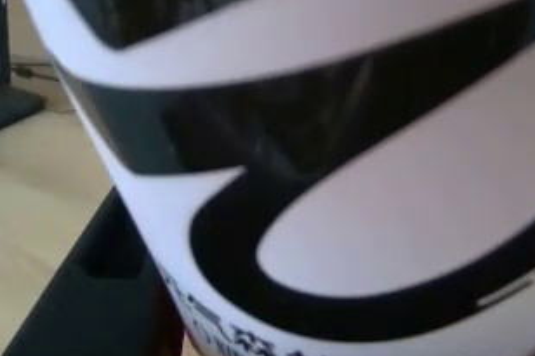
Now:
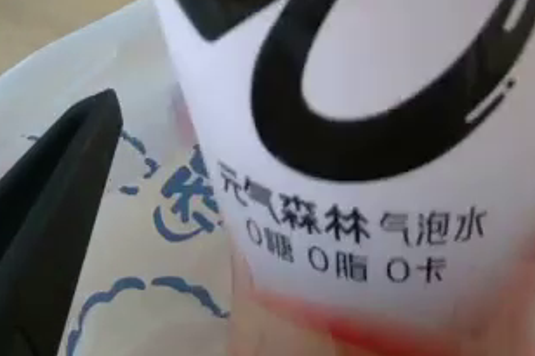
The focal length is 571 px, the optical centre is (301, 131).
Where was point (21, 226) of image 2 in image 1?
on the gripper
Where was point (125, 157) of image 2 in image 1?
hidden
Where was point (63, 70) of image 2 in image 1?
hidden
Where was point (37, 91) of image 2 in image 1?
hidden
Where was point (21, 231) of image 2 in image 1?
on the gripper
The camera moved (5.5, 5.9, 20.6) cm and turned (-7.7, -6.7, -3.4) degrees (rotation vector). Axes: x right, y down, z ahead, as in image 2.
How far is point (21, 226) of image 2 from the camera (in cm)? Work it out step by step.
Match in image 1: it moves with the camera, so can't triangulate
Depth by eye ≈ 8.5 cm
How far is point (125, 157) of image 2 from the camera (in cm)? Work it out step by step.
Match in image 1: hidden, so can't triangulate
Depth by eye ≈ 15.4 cm
